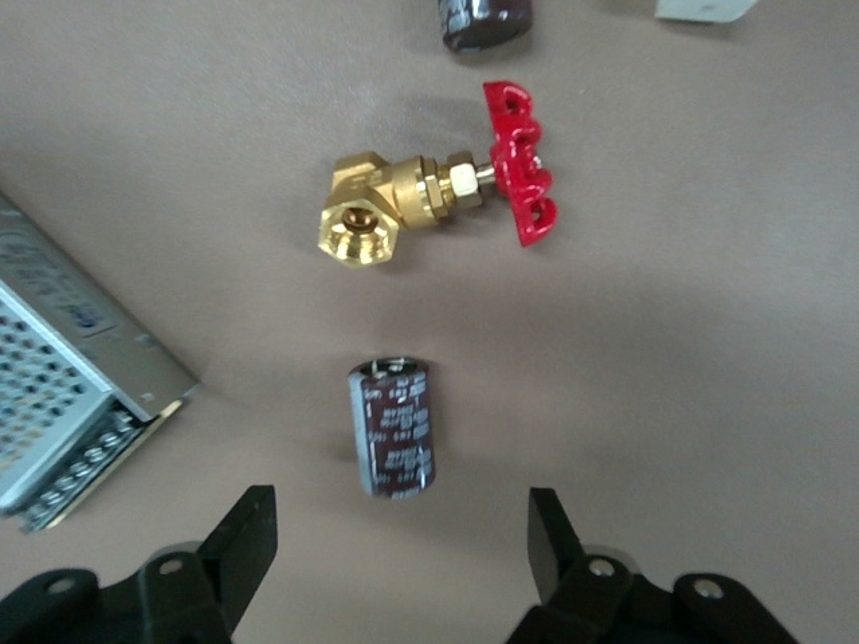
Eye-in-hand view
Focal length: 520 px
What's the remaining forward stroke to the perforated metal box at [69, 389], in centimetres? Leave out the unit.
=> 1.6
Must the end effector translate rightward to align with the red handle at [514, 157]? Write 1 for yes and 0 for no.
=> 1
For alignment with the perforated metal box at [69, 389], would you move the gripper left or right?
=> left
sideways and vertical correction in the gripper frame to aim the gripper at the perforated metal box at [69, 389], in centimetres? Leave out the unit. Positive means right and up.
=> -11.5, 4.0
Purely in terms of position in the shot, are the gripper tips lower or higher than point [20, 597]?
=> higher
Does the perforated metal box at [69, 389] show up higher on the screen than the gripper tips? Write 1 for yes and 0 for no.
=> 1
